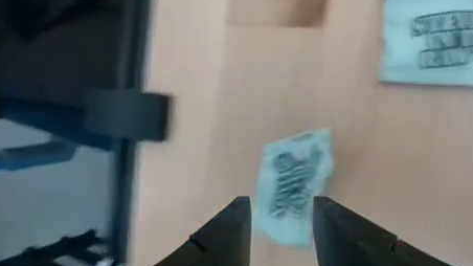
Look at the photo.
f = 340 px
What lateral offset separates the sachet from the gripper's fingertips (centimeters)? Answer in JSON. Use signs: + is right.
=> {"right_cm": 1}
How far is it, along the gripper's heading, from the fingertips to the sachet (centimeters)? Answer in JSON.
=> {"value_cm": 4}
